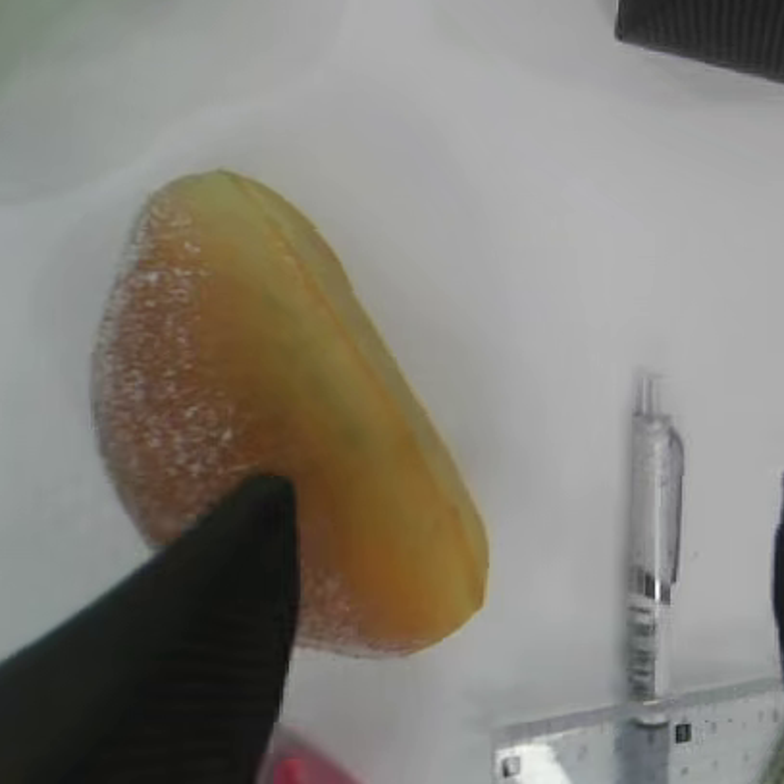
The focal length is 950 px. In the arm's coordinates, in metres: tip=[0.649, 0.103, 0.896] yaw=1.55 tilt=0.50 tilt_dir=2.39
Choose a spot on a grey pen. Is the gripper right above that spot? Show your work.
Grey pen: pixel (655, 538)
Going straight down, the gripper lands at: (403, 445)
Gap right in the image ≈ 0.082 m
Gap up in the image ≈ -0.036 m
Image right, in the arm's axes = (cos(yaw), sin(yaw)) = (cos(1.55), sin(1.55)) = (0.021, 1.000)
Image up, in the arm's axes = (-sin(yaw), cos(yaw)) = (-1.000, 0.021)
Move = gap right * image right + gap up * image up = 0.082 * (0.021, 1.000) + (-0.036) * (-1.000, 0.021) = (0.038, 0.081) m
New position = tip + move = (0.649, 0.103) + (0.038, 0.081) = (0.687, 0.184) m
Length of the move = sqrt(0.038^2 + 0.081^2) = 0.089 m
Lined up (within 0.02 m)? 0.089 >= 0.02, so no
